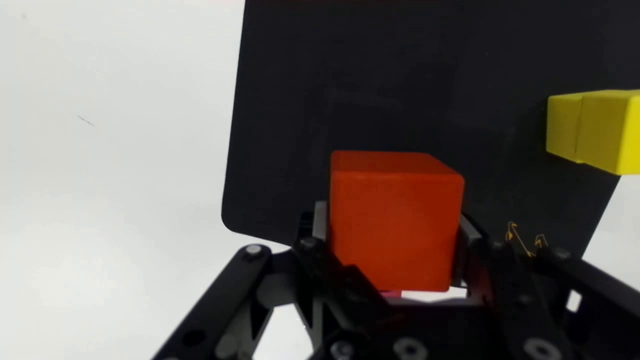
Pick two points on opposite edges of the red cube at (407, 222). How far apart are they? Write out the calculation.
Physical size ≈ 5.3 cm
Edge pixels: (329, 220), (458, 224)
Size in the image = √((458 - 329)² + (224 - 220)²) = 129 px
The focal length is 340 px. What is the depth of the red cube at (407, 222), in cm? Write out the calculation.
Depth = focal length · physical size / size in the image = 340 · 5.3 / 129 = 14.0 cm
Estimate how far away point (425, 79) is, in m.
0.314
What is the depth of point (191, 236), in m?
0.396
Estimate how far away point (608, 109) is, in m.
0.230
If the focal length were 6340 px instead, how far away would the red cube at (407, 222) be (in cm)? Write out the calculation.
Depth = focal length · physical size / size in the image = 6340 · 5.3 / 129 = 260.5 cm
